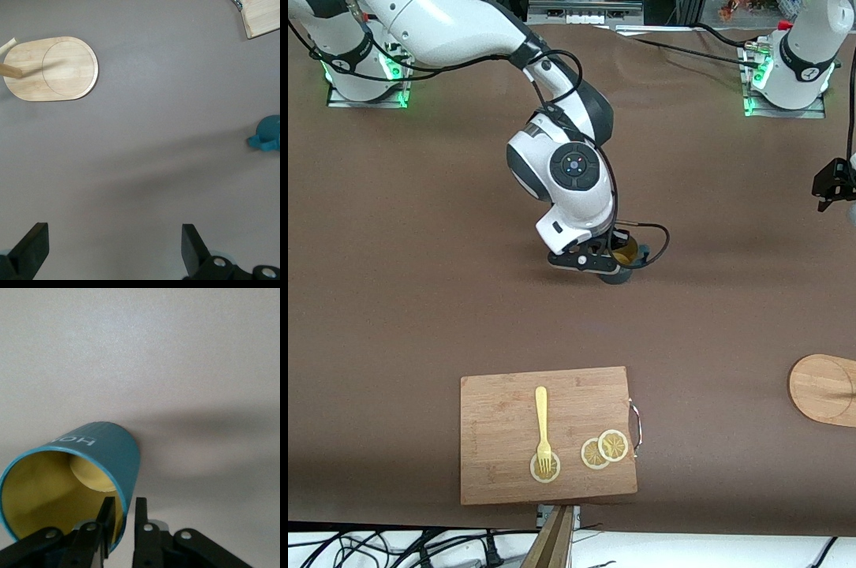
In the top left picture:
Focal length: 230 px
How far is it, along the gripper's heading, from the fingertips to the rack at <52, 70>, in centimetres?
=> 36.1 centimetres
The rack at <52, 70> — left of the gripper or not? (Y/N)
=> Y
